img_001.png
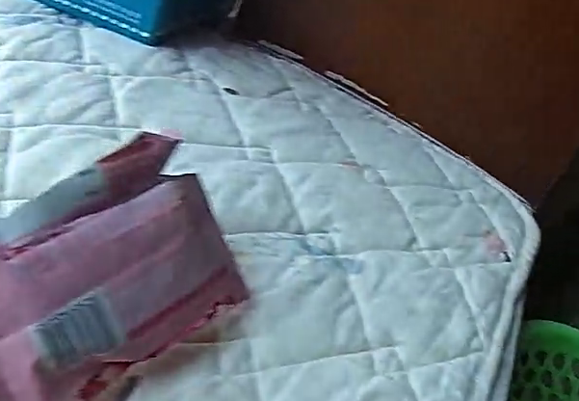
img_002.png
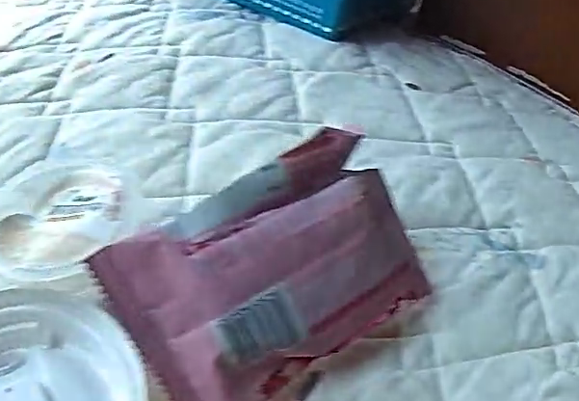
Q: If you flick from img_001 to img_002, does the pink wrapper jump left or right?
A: right
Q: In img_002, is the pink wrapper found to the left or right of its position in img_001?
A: right
